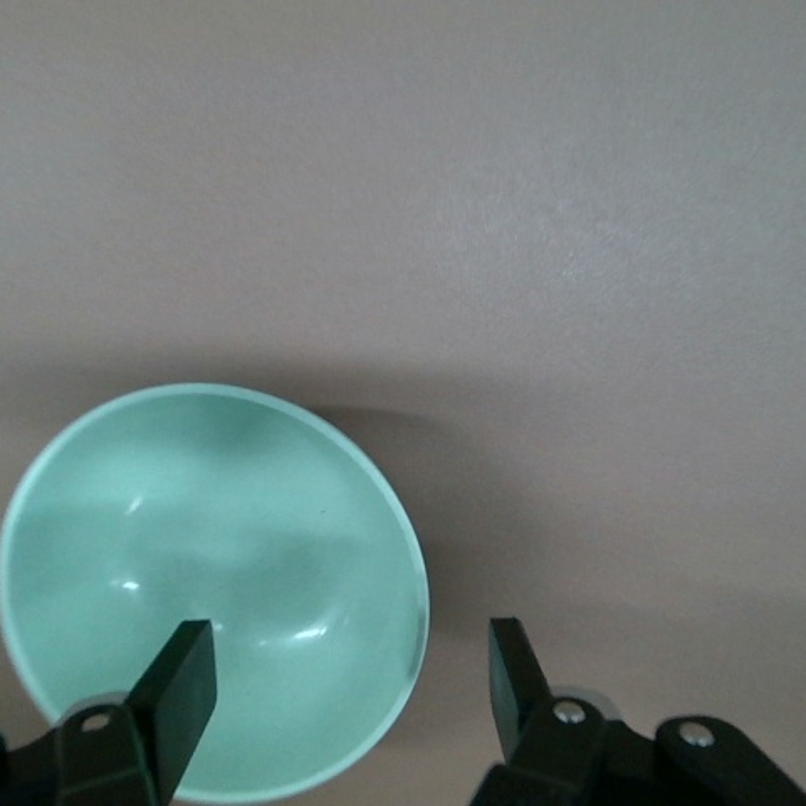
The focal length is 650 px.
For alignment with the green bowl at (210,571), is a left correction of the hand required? yes
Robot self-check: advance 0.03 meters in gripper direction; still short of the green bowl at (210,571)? yes
